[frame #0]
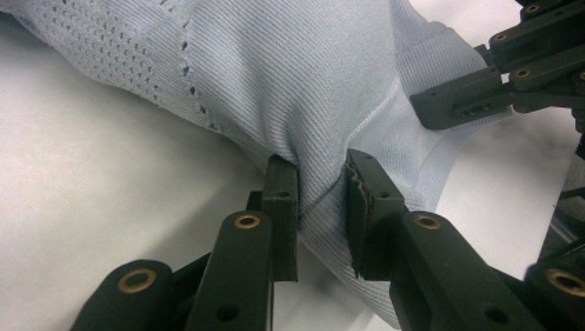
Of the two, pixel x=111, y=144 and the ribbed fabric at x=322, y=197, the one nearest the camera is the ribbed fabric at x=322, y=197.
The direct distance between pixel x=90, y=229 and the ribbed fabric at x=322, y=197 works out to 9cm.
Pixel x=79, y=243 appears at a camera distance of 11cm.
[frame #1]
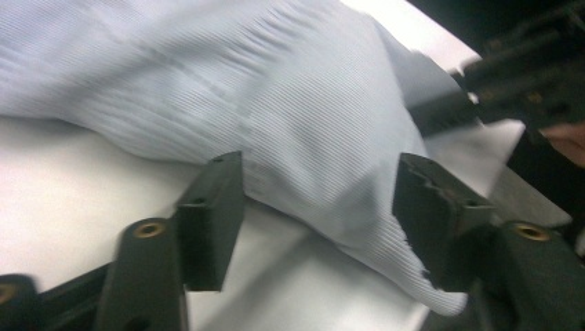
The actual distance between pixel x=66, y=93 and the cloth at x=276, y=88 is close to 9cm.
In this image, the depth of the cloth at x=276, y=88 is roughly 11cm.
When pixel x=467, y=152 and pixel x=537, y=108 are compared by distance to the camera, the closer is pixel x=537, y=108.
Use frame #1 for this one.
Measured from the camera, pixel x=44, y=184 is 13cm away.
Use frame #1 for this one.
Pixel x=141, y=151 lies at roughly 14cm from the camera.
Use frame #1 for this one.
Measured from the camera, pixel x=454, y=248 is 7cm away.
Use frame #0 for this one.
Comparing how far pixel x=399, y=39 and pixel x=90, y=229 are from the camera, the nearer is pixel x=90, y=229.
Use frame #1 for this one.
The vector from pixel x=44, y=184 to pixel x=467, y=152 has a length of 27cm.
